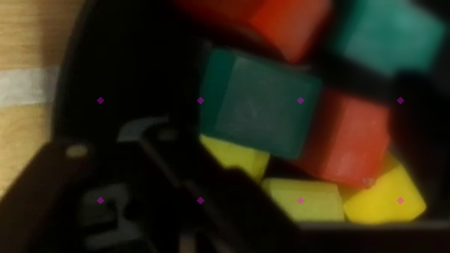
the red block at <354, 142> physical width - 1.0 inches
